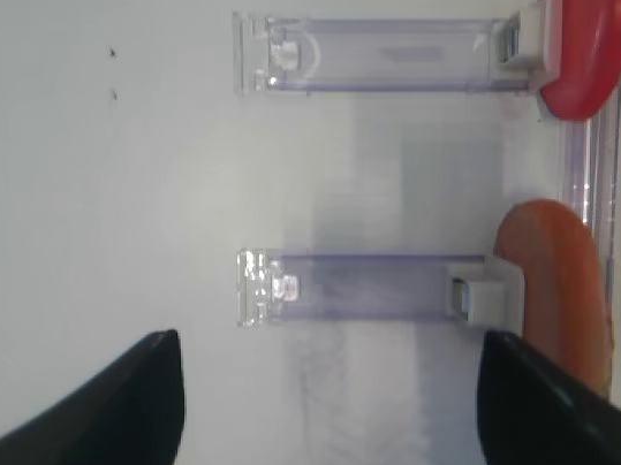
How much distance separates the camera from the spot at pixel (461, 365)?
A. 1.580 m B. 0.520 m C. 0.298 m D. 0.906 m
C.

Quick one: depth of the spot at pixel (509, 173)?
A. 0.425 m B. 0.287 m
B.

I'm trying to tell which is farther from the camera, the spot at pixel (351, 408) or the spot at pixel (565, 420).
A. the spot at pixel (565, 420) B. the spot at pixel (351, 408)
B.

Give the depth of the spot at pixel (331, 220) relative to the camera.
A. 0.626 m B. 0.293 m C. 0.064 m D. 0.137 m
B.

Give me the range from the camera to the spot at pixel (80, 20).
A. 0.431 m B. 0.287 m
B.

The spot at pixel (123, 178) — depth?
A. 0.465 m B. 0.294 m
B.

